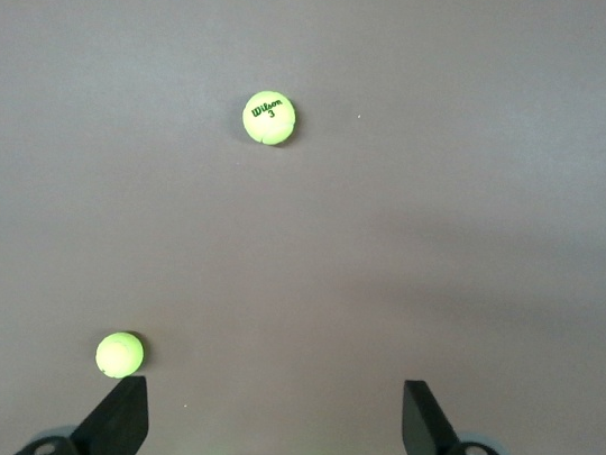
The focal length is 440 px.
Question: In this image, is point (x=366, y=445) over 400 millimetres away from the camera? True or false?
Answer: true

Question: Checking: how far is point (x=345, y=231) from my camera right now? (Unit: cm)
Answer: 64.1 centimetres

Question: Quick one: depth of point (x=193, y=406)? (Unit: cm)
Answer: 70.4 centimetres

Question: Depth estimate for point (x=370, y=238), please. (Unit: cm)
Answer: 64.2 centimetres

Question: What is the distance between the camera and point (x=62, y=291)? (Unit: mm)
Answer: 678 millimetres

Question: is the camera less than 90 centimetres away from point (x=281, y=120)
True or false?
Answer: true

